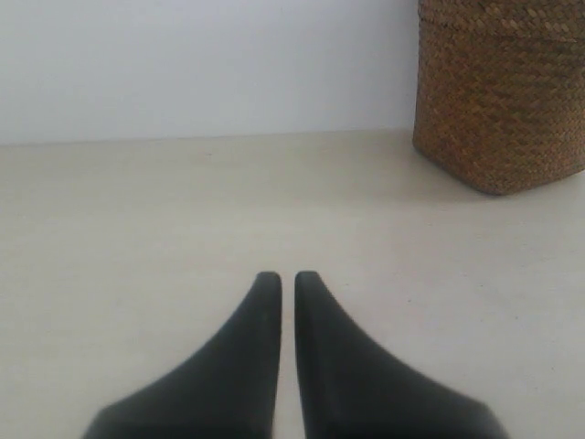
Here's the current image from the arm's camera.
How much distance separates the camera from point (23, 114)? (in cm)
Approximately 64.1 centimetres

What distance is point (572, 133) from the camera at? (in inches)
Approximately 18.4 inches

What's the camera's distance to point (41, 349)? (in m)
Approximately 0.344 metres

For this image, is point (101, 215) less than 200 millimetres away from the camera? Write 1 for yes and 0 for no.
0

